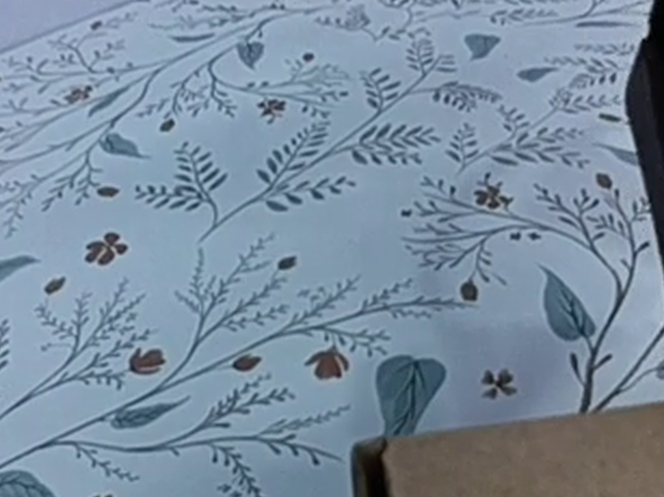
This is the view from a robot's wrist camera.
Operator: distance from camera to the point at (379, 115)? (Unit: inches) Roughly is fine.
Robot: About 12 in
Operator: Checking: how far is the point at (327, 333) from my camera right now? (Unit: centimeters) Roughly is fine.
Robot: About 22 cm
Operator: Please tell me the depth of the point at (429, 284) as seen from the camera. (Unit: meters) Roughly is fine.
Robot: About 0.24 m
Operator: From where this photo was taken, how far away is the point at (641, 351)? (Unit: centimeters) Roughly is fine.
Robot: About 21 cm
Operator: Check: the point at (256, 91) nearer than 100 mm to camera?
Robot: No
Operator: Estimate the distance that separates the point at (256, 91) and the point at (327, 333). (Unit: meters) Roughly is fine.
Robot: About 0.16 m
